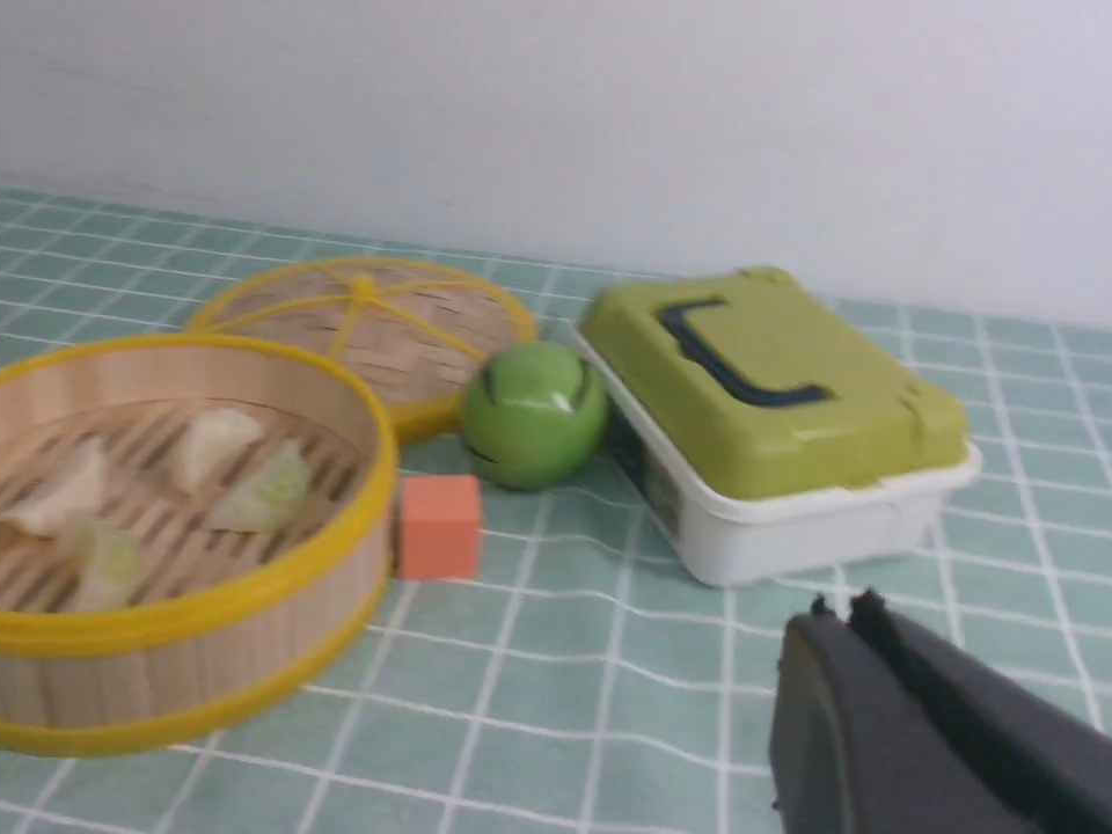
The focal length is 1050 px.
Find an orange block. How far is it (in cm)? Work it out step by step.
Pixel: (437, 502)
Endpoints: (439, 476), (439, 578)
Size in pixels = 578 − 476 = 102 px
Real size ≈ 4.7 cm
Depth = focal length × real size ÷ size in pixels = 1050 × 4.7 ÷ 102 = 48.4 cm
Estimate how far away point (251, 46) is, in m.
0.781
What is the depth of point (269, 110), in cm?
80.4
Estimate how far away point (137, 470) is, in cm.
51.2
